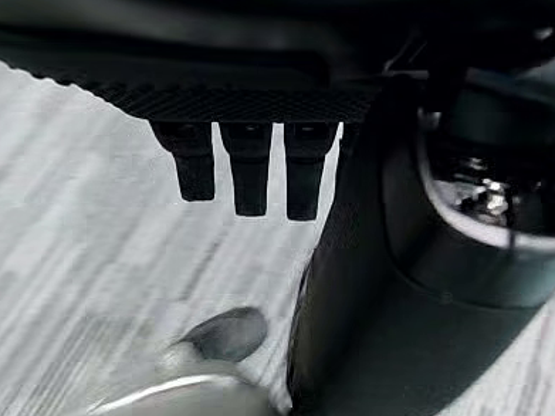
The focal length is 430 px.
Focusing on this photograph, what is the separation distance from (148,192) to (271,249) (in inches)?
7.34

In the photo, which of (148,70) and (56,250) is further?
(56,250)

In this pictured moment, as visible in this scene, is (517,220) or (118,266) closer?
(517,220)

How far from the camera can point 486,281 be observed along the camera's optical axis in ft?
0.17

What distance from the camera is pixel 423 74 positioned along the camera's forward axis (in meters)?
0.06

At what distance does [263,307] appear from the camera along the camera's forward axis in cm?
58.3

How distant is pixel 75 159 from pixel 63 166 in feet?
0.06

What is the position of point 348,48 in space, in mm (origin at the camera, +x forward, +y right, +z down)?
(58, 10, -22)

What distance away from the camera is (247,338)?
22.42 inches

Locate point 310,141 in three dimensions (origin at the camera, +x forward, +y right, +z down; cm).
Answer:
(12.0, 0.9, -1.9)

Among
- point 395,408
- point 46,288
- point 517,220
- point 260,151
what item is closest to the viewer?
point 517,220

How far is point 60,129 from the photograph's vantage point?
59.0 centimetres

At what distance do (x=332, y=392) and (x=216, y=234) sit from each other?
1.720 ft

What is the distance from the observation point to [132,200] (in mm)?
583

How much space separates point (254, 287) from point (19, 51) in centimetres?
54.3

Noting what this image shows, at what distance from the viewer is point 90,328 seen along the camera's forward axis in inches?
21.39

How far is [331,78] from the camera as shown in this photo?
0.214 feet

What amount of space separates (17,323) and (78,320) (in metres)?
0.07

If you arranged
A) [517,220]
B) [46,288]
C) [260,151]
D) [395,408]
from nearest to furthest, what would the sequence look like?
[517,220], [395,408], [260,151], [46,288]

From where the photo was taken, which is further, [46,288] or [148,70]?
[46,288]

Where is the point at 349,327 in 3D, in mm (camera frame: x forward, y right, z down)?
(68, 11, 19)

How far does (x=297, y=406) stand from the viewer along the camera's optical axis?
88 mm

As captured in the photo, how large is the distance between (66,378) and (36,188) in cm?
24.2
